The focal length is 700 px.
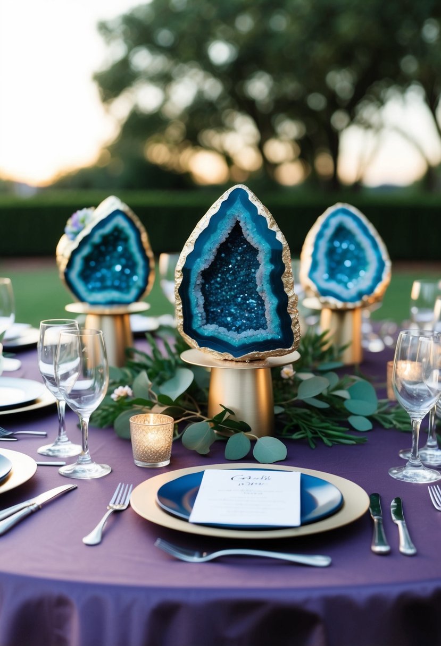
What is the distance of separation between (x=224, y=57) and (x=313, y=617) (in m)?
18.7

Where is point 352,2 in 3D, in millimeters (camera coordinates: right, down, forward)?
(2597, -6295, 13680)

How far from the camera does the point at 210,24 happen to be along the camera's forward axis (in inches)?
660

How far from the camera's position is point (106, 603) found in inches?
37.3

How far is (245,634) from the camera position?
0.94m

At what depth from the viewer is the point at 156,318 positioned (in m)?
3.27

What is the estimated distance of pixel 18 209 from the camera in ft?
47.0

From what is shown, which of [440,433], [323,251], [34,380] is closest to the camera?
[440,433]

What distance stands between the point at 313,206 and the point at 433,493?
13222 millimetres

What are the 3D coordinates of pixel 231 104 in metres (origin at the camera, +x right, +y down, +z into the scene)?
(0.31, -6.38, 20.33)

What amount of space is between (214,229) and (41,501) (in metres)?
0.76

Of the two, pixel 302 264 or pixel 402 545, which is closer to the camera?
pixel 402 545

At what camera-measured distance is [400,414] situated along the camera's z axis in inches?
71.2

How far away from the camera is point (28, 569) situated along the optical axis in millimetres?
1004

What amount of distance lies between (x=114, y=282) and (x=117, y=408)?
780mm

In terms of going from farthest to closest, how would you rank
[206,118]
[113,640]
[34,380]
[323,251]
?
[206,118]
[323,251]
[34,380]
[113,640]

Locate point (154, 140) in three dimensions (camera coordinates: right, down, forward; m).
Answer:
(-2.13, -5.91, 22.58)

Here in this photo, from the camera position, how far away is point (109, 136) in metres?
22.4

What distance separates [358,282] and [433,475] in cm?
121

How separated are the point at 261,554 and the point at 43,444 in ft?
2.42

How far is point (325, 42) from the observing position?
1467cm

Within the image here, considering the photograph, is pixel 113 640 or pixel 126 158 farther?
pixel 126 158

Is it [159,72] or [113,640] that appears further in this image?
[159,72]
